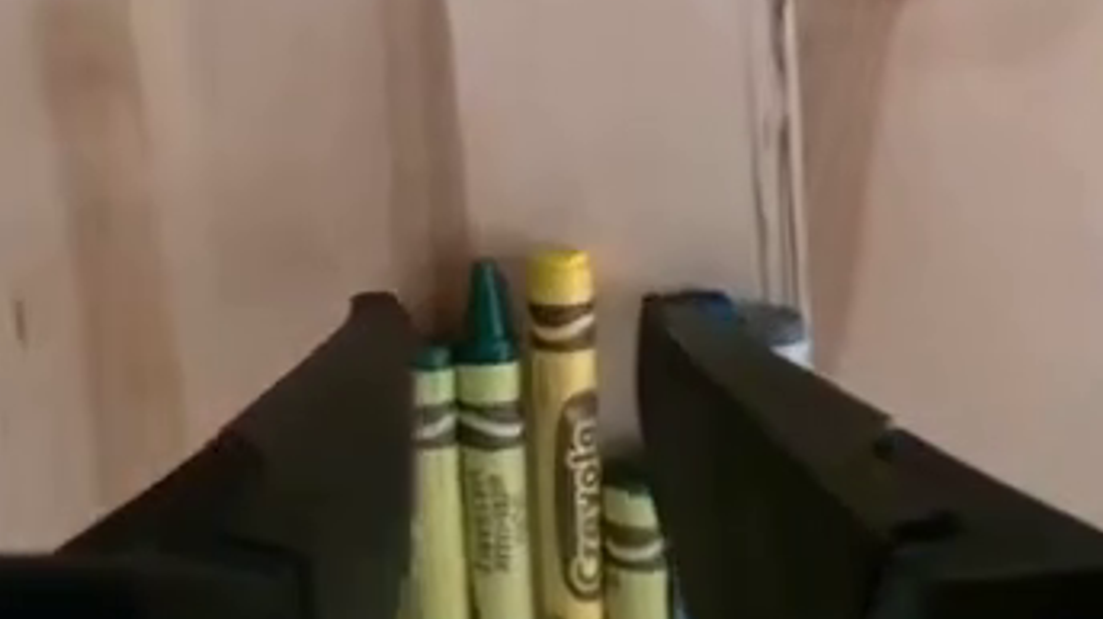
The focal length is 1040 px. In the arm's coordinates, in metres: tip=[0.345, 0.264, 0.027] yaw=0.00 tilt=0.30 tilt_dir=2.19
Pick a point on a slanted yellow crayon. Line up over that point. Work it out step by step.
Slanted yellow crayon: at (562, 271)
Spot straight below the gripper: (557, 290)
Gap right in the image ≈ 0.000 m
Gap up in the image ≈ 0.003 m
Image right, in the arm's axes = (cos(yaw), sin(yaw)) = (cos(0.00), sin(0.00)) = (1.000, 0.000)
Image up, in the arm's axes = (-sin(yaw), cos(yaw)) = (0.000, 1.000)
Move = gap right × image right + gap up × image up = 0.000 × (1.000, 0.000) + 0.003 × (0.000, 1.000) = (0.000, 0.003) m
Goal = tip + move = (0.345, 0.264) + (0.000, 0.003) = (0.345, 0.267) m
Distance to move = √(0.000² + 0.003²) = 0.003 m
Lined up already (within 0.02 m)? 0.003 < 0.02, so yes
